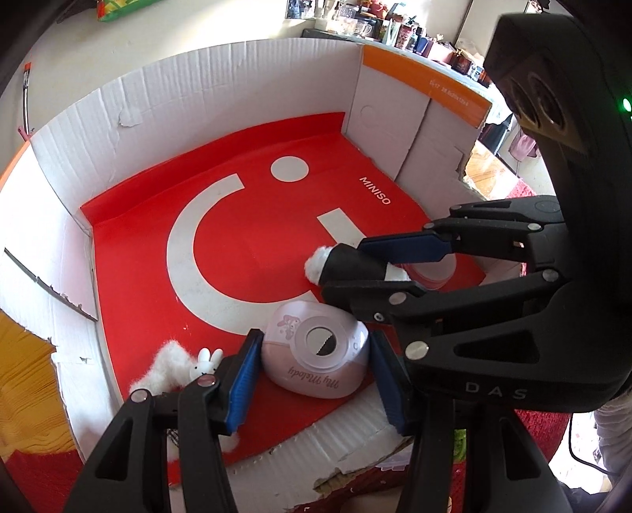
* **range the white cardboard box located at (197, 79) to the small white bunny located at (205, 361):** 0.19m
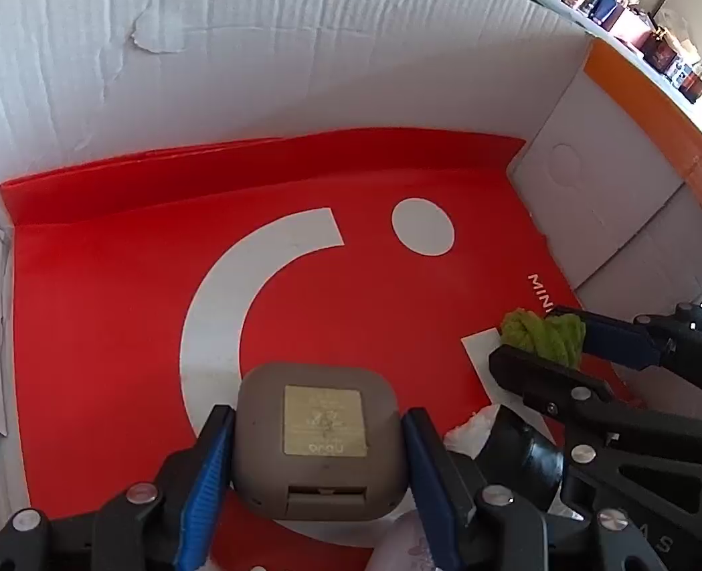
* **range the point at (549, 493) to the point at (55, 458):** 0.17m
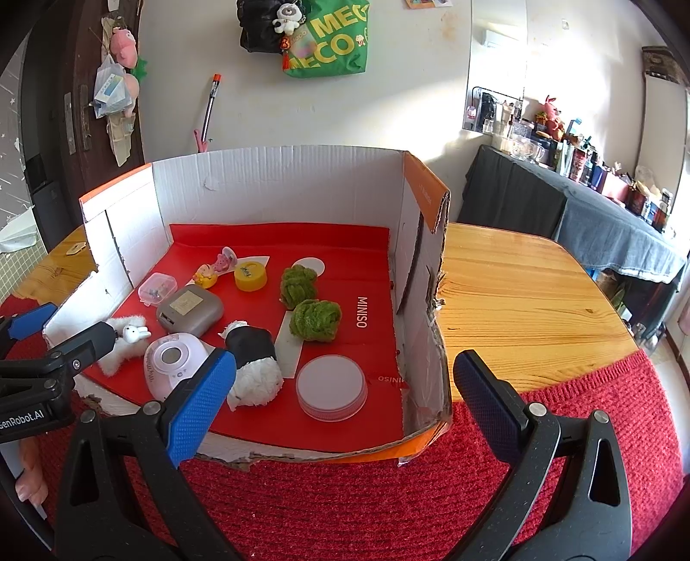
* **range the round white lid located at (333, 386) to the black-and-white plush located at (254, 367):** 0.05m
